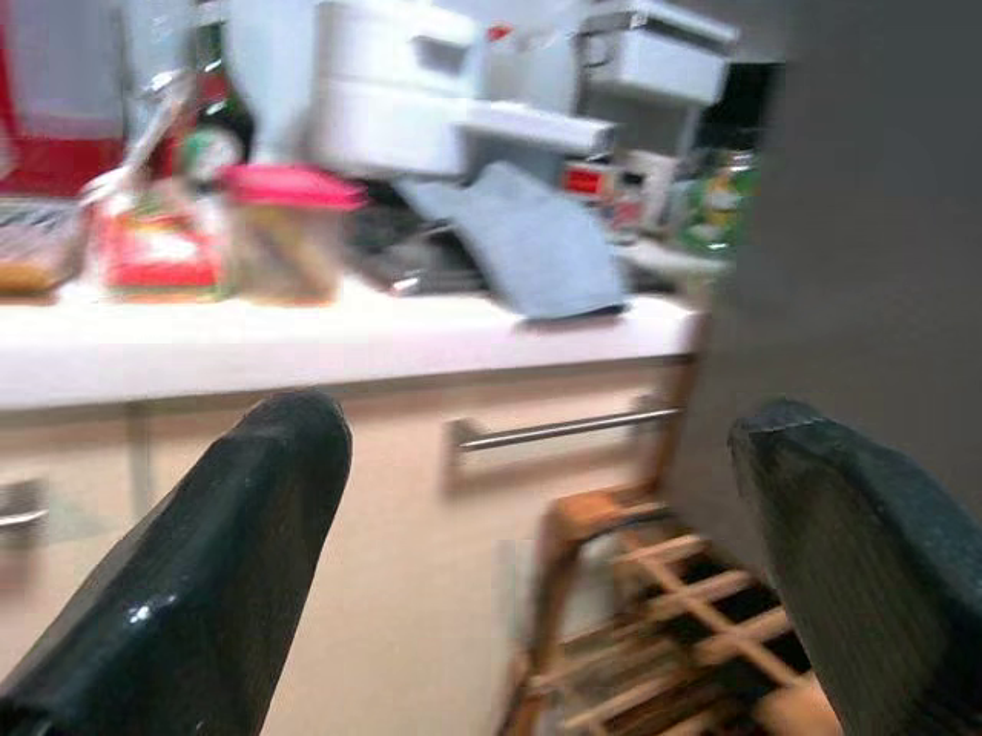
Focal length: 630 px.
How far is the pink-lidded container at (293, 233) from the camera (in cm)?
32.6
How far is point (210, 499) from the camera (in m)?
0.07
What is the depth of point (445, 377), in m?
0.40
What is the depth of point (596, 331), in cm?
44.1
